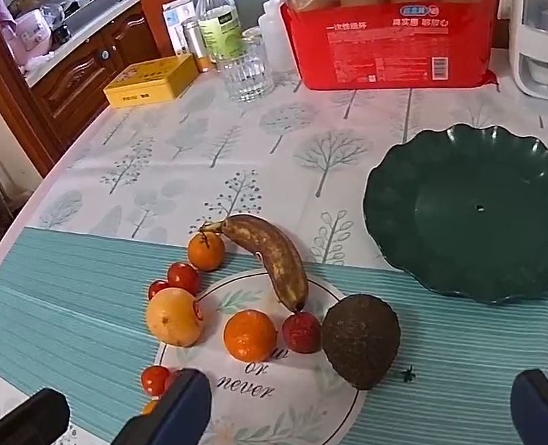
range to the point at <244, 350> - 333 millimetres
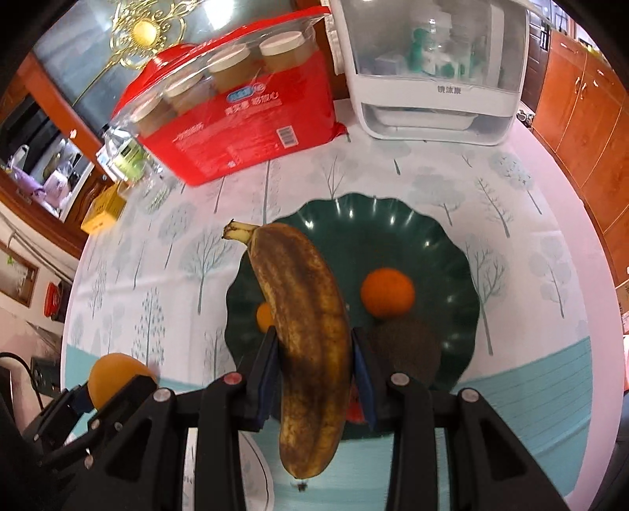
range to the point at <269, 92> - 235 millimetres
